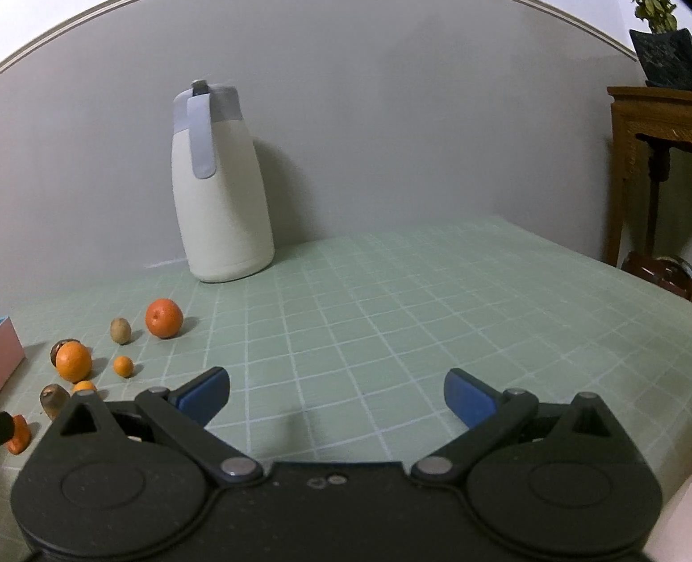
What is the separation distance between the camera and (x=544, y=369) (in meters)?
0.190

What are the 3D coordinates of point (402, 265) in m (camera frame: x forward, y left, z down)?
(0.403, -0.069, -0.020)

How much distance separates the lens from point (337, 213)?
1.773ft

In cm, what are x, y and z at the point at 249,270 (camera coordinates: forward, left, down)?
(41.5, 12.3, -1.5)

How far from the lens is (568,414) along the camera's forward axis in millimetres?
68

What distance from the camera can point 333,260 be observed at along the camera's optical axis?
0.444 m

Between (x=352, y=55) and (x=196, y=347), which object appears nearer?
(x=196, y=347)

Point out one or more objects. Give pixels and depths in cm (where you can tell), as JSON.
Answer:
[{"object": "fruits", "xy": [164, 318], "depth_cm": 27.3}, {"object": "plant", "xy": [655, 10]}]

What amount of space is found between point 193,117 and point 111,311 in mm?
268

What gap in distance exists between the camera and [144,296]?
396 millimetres

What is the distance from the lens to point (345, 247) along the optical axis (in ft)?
1.608

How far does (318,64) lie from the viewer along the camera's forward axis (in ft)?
1.478

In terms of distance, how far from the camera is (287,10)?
0.403 m

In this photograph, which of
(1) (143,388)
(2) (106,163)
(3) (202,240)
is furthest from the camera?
(2) (106,163)

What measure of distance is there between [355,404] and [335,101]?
463 millimetres

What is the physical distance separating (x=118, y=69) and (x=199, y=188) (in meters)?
0.316

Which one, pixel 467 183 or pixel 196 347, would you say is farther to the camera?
pixel 467 183

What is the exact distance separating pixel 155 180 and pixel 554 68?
2.819 feet
